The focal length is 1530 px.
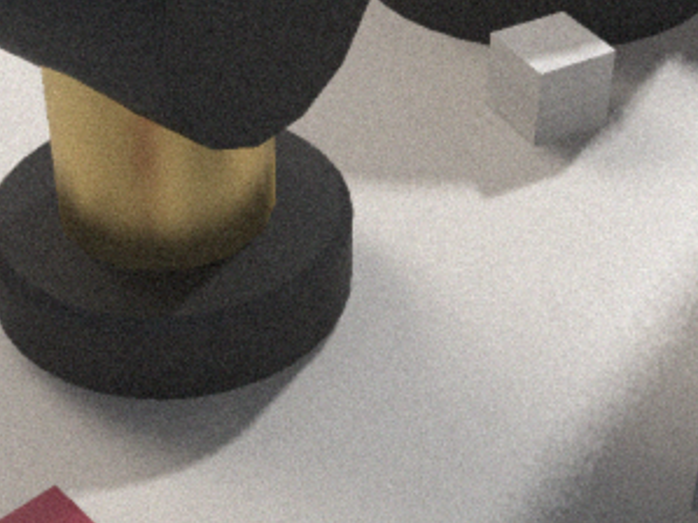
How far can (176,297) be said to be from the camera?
470mm

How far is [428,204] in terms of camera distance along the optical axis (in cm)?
56.6

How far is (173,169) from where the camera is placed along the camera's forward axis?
0.455 metres

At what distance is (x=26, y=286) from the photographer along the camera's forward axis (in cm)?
47.5

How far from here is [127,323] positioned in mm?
463

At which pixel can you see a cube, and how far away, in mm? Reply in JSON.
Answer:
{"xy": [549, 78], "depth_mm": 576}

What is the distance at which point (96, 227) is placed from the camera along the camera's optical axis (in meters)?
0.475

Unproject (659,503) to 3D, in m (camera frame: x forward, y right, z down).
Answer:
(0.457, 0.089, 0.070)

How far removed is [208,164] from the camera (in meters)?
0.460

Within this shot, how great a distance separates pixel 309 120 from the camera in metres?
0.608
